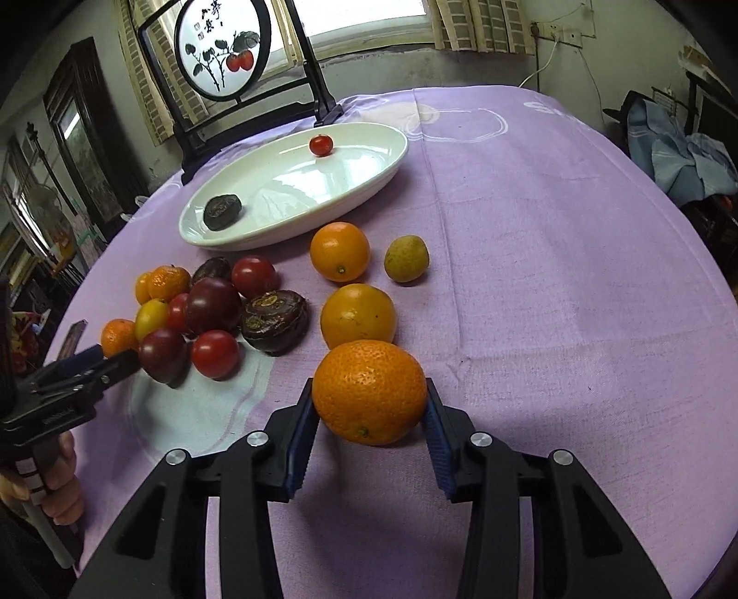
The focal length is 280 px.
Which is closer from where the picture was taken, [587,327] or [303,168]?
[587,327]

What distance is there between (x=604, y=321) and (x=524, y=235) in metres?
0.079

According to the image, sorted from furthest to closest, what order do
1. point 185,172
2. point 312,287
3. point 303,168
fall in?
point 185,172
point 303,168
point 312,287

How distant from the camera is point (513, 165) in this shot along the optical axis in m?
0.220

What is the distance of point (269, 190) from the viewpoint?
291 mm

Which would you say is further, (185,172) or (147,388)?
(185,172)

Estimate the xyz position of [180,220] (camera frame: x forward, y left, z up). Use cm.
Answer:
(23.9, 20.0, 9.8)

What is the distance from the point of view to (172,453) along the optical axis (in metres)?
0.061

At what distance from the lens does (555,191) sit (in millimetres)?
188

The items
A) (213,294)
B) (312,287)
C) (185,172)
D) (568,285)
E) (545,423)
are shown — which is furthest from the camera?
(185,172)

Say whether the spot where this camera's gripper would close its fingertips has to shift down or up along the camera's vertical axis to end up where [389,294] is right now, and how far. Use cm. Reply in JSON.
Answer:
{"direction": "up", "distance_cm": 4.8}

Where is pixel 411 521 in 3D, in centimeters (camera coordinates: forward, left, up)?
(9.1, -1.6, -8.3)

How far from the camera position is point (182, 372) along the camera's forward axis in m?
0.166

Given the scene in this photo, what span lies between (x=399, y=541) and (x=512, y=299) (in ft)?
0.429

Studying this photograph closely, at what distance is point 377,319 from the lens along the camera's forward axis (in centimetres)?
12.6

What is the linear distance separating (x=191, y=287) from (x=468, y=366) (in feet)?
0.686

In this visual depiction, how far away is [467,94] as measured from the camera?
38.7 centimetres

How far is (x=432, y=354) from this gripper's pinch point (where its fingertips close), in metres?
0.034

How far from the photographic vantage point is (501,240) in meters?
0.169

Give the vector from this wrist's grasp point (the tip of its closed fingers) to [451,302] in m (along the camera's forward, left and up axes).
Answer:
(0.023, -0.043, 0.043)

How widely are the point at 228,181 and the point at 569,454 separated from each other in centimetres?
41.3

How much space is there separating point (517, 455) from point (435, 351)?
0.073 meters

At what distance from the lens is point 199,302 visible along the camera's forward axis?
156 millimetres

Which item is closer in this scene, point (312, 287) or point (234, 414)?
point (234, 414)

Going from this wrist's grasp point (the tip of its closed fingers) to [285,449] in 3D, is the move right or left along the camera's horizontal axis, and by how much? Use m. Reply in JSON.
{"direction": "left", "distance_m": 0.026}

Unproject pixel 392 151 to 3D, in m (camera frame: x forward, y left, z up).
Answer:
(0.260, -0.023, 0.169)

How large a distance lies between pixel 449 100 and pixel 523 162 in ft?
0.890
